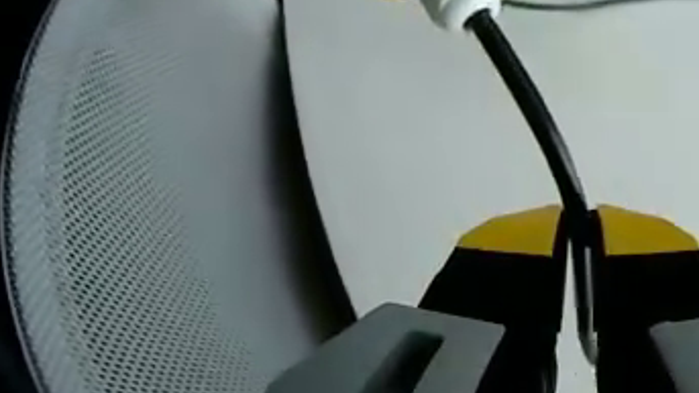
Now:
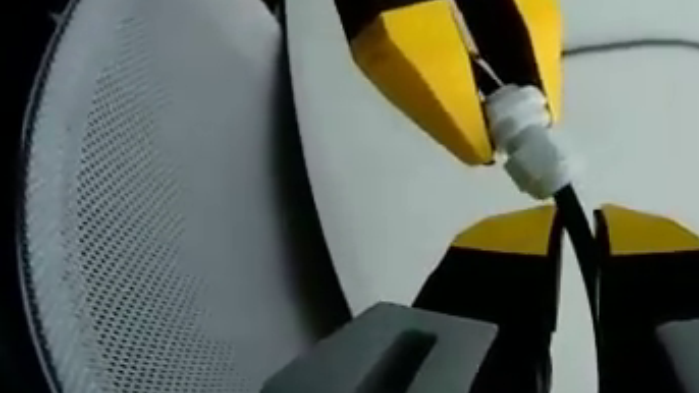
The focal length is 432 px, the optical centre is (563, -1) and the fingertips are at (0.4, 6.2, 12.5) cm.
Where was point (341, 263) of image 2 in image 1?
[340, 255]
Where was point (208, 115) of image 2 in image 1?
[205, 83]
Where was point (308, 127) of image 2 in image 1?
[302, 104]
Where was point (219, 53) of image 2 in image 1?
[215, 24]
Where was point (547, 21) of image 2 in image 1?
out of view
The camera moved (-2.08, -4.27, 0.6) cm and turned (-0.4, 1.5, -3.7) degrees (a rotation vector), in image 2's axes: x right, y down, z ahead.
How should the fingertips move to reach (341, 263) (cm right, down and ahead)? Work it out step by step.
In image 1: (340, 255)
Lens distortion: too large to triangulate
Depth by eye ≈ 20.9 cm
Right of the camera ≈ -14.1 cm
Down from the camera ≈ 16.8 cm
From the fingertips = (right, down, depth) - fingertips = (-14.1, 16.8, 20.9) - (0.4, 6.2, 12.5) = (-14.5, 10.6, 8.4) cm
Is that point where the fingertips would close? no
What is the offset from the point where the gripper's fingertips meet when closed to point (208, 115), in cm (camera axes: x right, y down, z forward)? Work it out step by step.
In image 1: (205, 83)
Lens distortion: too large to triangulate
Depth by eye ≈ 19.8 cm
Right of the camera ≈ -22.6 cm
Down from the camera ≈ 7.4 cm
From the fingertips = (right, down, depth) - fingertips = (-22.6, 7.4, 19.8) - (0.4, 6.2, 12.5) = (-23.0, 1.2, 7.3) cm
Is that point where the fingertips would close? no
